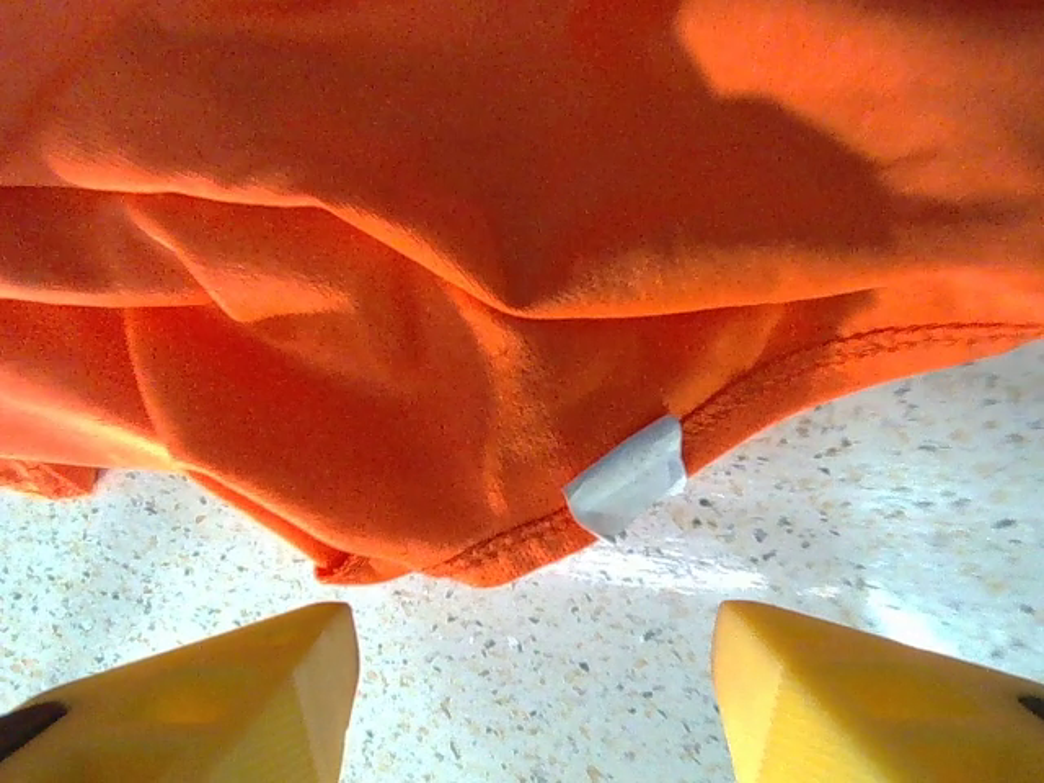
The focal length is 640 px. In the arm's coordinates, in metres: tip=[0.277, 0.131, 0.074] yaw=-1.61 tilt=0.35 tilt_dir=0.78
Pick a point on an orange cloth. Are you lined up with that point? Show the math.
Orange cloth: pixel (361, 265)
Where the gripper would land: (575, 542)
Gap right in the picture ≈ -0.040 m
Gap up in the picture ≈ 0.053 m
Picture right, in the arm's axes = (cos(yaw), sin(yaw)) = (cos(-1.61), sin(-1.61)) = (-0.039, -0.999)
Picture up, in the arm's axes = (-sin(yaw), cos(yaw)) = (0.999, -0.039)
Move = gap right × picture right + gap up × picture up = -0.040 × (-0.039, -0.999) + 0.053 × (0.999, -0.039) = (0.055, 0.038) m
New position = tip + move = (0.277, 0.131) + (0.055, 0.038) = (0.332, 0.169) m
Distance to move = √(0.055² + 0.038²) = 0.067 m
Lined up (within 0.02 m)? 0.067 ≥ 0.02, so no
